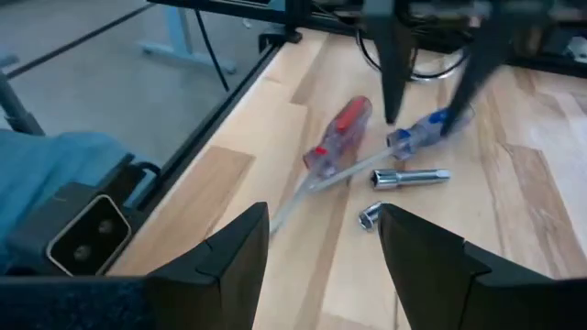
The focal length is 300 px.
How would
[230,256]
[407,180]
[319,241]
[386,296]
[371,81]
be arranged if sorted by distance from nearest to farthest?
[230,256] → [386,296] → [319,241] → [407,180] → [371,81]

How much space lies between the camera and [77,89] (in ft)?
5.590

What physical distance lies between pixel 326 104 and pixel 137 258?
23.6cm

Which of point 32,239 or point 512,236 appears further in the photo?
point 512,236

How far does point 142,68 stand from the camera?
1897mm

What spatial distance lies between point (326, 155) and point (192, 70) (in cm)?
190.6

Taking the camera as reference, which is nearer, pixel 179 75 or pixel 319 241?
pixel 319 241

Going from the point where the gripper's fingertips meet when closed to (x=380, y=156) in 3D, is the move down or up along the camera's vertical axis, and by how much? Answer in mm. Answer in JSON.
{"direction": "up", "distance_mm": 28}

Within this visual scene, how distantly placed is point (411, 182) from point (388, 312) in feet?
0.365

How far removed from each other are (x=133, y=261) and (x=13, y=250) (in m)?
0.063

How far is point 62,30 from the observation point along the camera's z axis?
220.0 cm

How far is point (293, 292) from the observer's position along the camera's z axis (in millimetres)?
189

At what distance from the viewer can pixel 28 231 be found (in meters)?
0.152

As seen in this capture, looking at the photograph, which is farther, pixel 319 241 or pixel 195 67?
pixel 195 67

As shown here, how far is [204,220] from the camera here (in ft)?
0.731

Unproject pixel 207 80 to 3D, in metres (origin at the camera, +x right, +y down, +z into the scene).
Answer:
(-0.556, -0.532, 1.833)

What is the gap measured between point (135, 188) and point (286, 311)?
5.43 inches

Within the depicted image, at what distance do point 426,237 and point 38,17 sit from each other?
10.800 ft

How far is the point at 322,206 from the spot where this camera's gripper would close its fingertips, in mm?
129

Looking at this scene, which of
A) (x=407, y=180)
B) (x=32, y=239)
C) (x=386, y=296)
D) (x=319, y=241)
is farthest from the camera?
(x=407, y=180)

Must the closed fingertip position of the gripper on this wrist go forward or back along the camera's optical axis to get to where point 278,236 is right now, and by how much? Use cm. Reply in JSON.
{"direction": "forward", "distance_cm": 10.8}

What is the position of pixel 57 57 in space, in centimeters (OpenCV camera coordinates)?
(-159.3, -72.2, 194.8)

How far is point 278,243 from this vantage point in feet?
0.700

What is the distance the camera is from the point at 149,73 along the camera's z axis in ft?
6.073

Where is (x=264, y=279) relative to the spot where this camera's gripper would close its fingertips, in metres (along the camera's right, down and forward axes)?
(-0.032, 0.056, 0.085)

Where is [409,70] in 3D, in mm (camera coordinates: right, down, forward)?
(85, -73, 224)

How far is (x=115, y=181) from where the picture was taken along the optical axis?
194 mm
